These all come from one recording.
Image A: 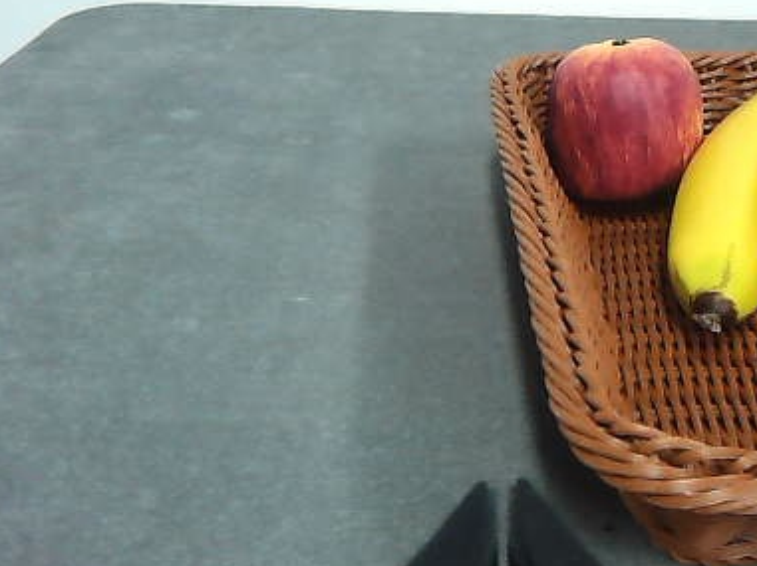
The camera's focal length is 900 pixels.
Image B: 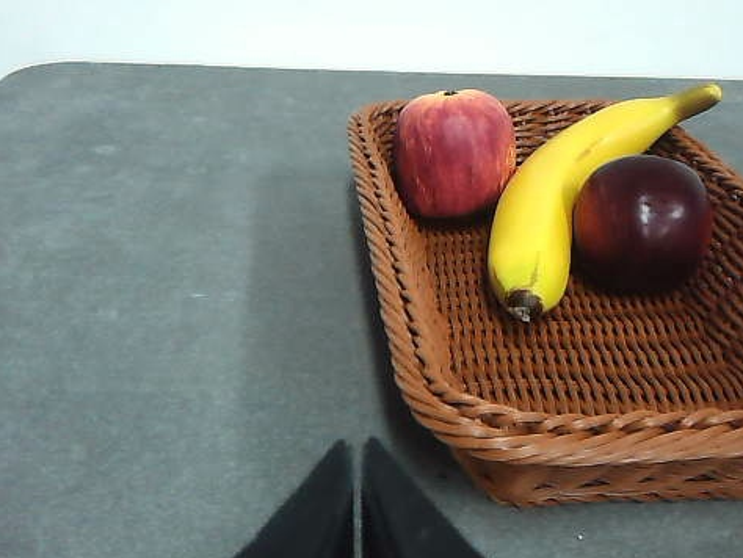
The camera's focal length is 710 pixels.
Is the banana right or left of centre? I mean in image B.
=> right
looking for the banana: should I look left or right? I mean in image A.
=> right
